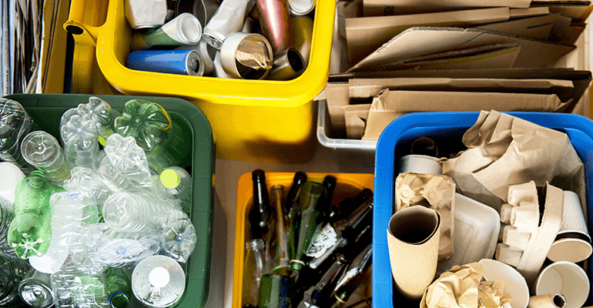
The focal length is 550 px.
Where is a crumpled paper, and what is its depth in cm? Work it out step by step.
Location: (513, 159)
Endpoints: (442, 160), (582, 163)
Span in pixels = √((582 - 442)² + (163 - 160)²) = 140 px
True span ≈ 20.4 cm
Distance from the camera = focal length · true span / span in pixels = 550 · 20.4 / 140 = 80.1 cm
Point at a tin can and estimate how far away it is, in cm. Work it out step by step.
Location: (168, 61)
Endpoints: (128, 59), (203, 64)
Span in pixels = √((203 - 128)² + (64 - 59)²) = 75 px
True span ≈ 13.1 cm
Distance from the camera = focal length · true span / span in pixels = 550 · 13.1 / 75 = 96.1 cm
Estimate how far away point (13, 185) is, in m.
0.854
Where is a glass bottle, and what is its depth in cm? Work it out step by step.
Location: (305, 221)
Endpoints: (293, 270), (314, 182)
Span in pixels = √((314 - 293)² + (270 - 182)²) = 90 px
True span ≈ 18.3 cm
Distance from the camera = focal length · true span / span in pixels = 550 · 18.3 / 90 = 111.8 cm
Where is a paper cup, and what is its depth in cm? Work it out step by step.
Location: (413, 249)
Endpoints: (410, 299), (416, 205)
Span in pixels = √((416 - 410)² + (299 - 205)²) = 94 px
True span ≈ 12.3 cm
Distance from the camera = focal length · true span / span in pixels = 550 · 12.3 / 94 = 72.0 cm
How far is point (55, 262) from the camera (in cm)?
81.0
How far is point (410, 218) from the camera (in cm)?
74.2
